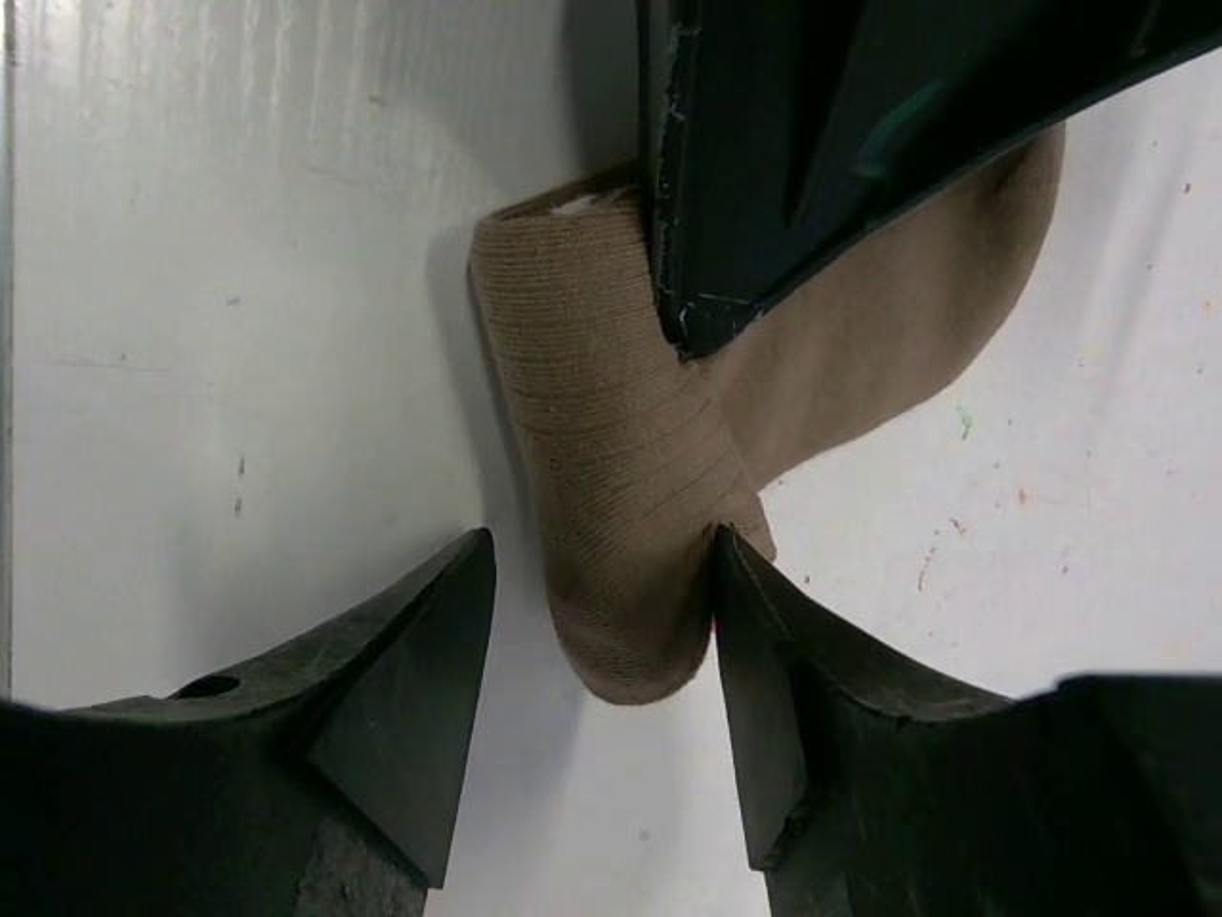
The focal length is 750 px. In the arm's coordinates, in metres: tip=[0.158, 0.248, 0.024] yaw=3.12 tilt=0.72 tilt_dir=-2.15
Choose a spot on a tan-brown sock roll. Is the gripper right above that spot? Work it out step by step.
Tan-brown sock roll: at (646, 447)
Going straight down, the gripper lands at: (599, 548)
Error right in the image ~ 0.006 m
Error up in the image ~ 0.022 m
Image right, in the arm's axes = (cos(yaw), sin(yaw)) = (cos(3.12), sin(3.12)) = (-1.000, 0.022)
Image up, in the arm's axes = (-sin(yaw), cos(yaw)) = (-0.022, -1.000)
Move = error right * image right + error up * image up = 0.006 * (-1.000, 0.022) + 0.022 * (-0.022, -1.000) = (-0.006, -0.022) m
New position = tip + move = (0.158, 0.248) + (-0.006, -0.022) = (0.152, 0.226) m
Length of the move = sqrt((-0.006)**2 + (-0.022)**2) = 0.023 m
Lined up (within 0.02 m)? 0.023 >= 0.02, so no
